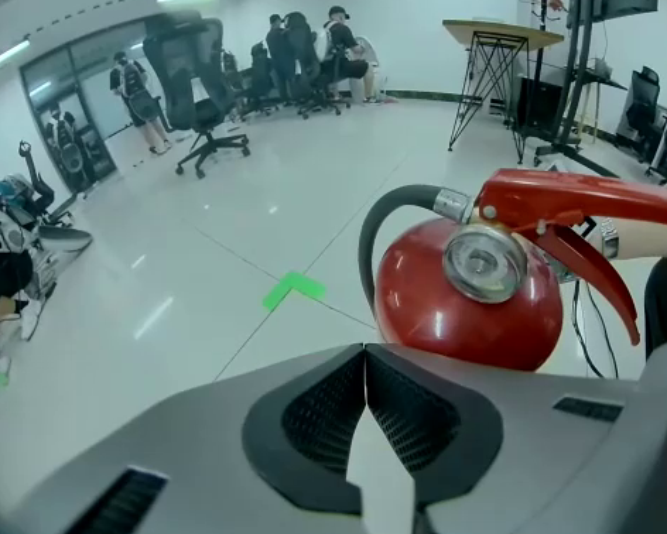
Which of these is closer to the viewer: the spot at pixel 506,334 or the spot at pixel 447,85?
the spot at pixel 506,334

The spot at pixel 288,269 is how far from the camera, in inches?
26.7 in

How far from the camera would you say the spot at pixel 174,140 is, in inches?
106.9 in

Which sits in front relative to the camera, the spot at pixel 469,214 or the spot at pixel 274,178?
the spot at pixel 469,214

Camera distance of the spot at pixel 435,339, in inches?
3.9 in

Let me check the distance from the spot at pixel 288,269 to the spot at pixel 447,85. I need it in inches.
130.8 in

